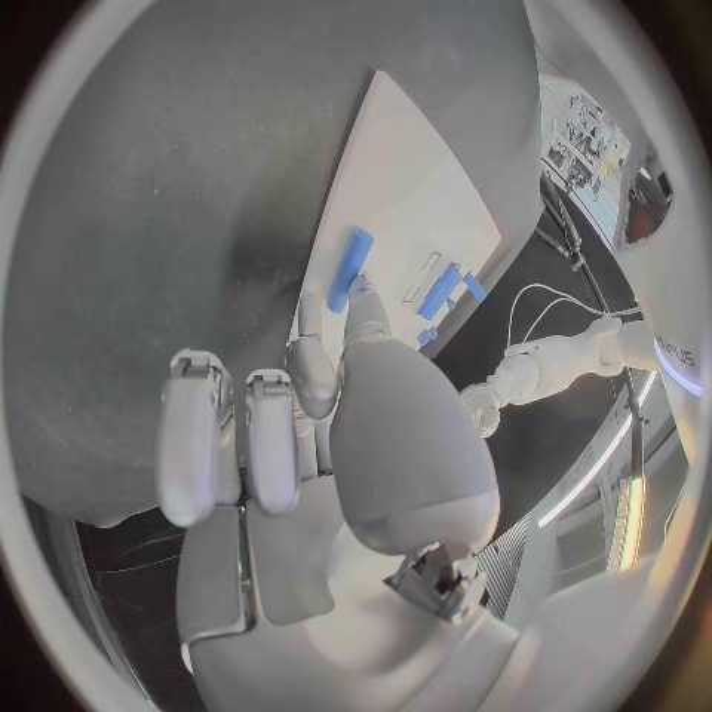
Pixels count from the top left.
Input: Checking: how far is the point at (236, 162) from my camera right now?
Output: It's 59 mm away.
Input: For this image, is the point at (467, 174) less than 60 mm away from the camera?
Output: Nope.
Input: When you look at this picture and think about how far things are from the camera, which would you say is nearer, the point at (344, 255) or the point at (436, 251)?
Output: Should be the point at (344, 255).
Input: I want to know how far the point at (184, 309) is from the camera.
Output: Maybe 87 mm.
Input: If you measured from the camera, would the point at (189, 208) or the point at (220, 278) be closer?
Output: The point at (189, 208).
